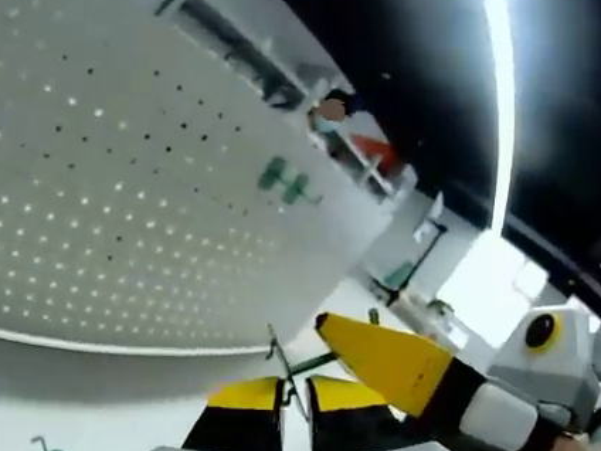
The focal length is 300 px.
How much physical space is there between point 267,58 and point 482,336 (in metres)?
5.083

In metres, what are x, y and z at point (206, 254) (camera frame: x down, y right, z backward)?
(0.035, -0.115, -0.354)

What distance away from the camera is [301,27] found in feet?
9.231

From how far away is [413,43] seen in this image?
2.296 m

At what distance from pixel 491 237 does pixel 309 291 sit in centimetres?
542.7

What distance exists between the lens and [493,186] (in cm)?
376.6

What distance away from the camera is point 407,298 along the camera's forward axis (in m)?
3.616

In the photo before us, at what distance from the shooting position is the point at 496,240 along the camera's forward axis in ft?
15.288

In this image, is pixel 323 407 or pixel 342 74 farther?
pixel 342 74

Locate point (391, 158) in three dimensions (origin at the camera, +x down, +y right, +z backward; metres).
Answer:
(-1.178, 1.596, -5.003)

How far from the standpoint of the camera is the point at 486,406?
7.8 cm

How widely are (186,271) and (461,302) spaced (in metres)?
5.346

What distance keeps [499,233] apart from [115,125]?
572.2 centimetres

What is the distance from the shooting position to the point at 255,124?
29.9 cm

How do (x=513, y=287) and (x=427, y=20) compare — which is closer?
(x=427, y=20)

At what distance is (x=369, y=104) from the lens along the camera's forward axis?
13.095 feet

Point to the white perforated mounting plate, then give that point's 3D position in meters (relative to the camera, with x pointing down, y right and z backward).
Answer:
(119, 199), at (-0.026, -0.169, -0.245)

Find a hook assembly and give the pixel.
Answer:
(288, 368)

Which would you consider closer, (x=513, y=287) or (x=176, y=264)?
(x=176, y=264)
